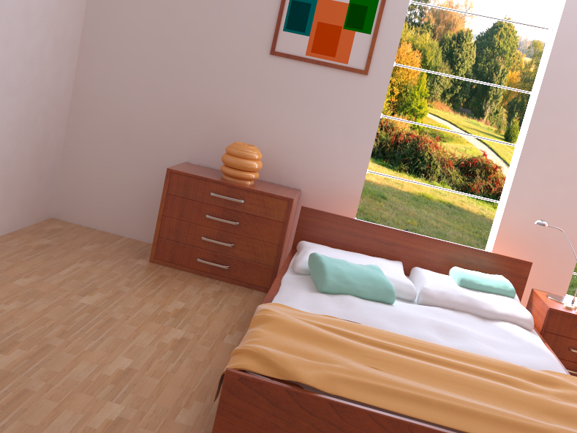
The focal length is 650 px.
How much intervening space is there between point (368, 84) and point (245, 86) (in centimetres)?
80

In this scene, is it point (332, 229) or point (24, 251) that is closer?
point (24, 251)

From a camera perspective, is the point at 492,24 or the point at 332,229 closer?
the point at 332,229

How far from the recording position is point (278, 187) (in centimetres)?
421

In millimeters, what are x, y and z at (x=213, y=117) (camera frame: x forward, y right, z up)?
(4312, -500, 664)

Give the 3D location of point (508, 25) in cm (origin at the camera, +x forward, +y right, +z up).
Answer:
(595, 199, 173)

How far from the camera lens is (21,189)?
4042 mm

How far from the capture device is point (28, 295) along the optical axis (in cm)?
316

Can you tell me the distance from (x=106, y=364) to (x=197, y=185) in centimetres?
156

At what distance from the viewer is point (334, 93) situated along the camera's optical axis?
4.19 m

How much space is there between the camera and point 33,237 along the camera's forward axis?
160 inches

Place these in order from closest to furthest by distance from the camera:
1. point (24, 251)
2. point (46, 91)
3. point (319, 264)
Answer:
point (319, 264)
point (24, 251)
point (46, 91)

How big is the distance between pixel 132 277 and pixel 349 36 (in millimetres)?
2014

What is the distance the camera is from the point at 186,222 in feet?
13.2

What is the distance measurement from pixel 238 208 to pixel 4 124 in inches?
57.2

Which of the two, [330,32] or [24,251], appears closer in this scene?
[24,251]

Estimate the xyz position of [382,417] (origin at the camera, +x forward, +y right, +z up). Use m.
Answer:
(2.17, 0.31, -0.66)

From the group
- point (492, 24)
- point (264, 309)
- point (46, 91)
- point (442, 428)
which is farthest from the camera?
point (492, 24)

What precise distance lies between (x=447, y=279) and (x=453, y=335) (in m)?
0.75

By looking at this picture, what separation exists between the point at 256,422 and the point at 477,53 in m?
4.76

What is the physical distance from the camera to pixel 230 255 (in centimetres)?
404

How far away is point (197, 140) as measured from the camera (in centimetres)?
435

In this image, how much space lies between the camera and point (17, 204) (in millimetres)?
4030
